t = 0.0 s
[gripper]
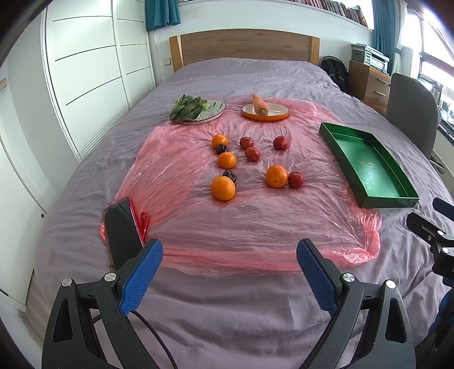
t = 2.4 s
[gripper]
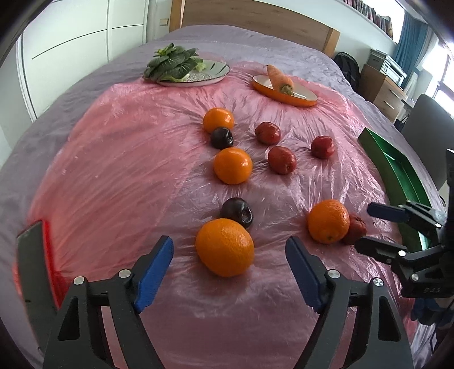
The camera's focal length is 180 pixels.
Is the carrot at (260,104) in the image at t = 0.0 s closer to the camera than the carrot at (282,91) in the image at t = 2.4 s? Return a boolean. False
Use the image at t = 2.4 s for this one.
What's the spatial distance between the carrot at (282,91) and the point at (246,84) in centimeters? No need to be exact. 9
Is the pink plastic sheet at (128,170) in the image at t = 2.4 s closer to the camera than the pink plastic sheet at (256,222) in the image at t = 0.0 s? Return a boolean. True
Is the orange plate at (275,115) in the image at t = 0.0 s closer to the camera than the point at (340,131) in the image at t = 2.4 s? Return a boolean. False
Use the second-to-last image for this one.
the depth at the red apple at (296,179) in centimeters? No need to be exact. 31
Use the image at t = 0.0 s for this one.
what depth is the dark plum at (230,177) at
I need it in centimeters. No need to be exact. 33
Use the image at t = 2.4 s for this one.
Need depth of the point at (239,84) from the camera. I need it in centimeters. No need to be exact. 34
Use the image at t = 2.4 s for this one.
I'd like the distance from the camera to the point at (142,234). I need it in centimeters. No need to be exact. 12
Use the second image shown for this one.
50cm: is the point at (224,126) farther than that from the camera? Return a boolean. False
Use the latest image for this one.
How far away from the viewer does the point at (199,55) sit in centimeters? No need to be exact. 45
